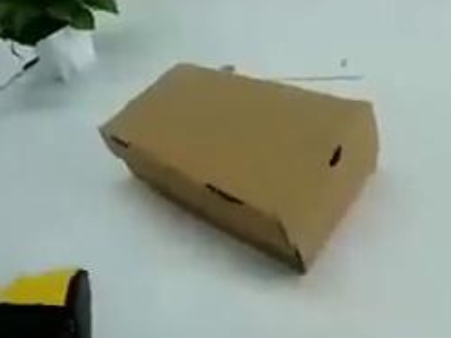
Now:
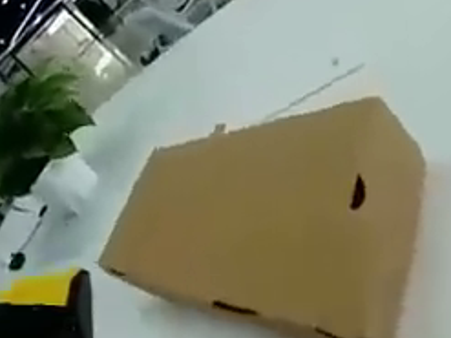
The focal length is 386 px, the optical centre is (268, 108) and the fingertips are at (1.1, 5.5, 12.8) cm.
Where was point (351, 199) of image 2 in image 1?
[331, 158]
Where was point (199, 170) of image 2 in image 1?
[213, 94]
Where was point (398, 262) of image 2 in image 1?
[340, 216]
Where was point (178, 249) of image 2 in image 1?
[183, 145]
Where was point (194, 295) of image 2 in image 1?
[190, 175]
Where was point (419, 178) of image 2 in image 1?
[371, 168]
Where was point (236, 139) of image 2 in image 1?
[250, 85]
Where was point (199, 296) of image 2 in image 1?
[194, 177]
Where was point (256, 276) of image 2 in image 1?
[245, 178]
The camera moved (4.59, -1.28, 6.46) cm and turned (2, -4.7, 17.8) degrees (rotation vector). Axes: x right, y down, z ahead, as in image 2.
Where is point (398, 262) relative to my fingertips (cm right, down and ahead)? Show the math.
Same point in image 1: (340, 216)
Lens distortion: too large to triangulate
Estimated depth ≈ 24.9 cm
Right of the camera ≈ 9.3 cm
Down from the camera ≈ 11.0 cm
Offset = (right, down, depth) - fingertips = (9.3, 11.0, 24.9) - (1.1, 5.5, 12.8) = (8.2, 5.5, 12.1) cm
Would the fingertips close on that exact spot? no
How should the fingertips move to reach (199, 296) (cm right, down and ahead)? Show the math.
Same point in image 1: (194, 177)
Lens distortion: too large to triangulate
Estimated depth ≈ 23.8 cm
Right of the camera ≈ -4.7 cm
Down from the camera ≈ 12.9 cm
Offset = (right, down, depth) - fingertips = (-4.7, 12.9, 23.8) - (1.1, 5.5, 12.8) = (-5.8, 7.4, 11.0) cm
Would the fingertips close on that exact spot? no
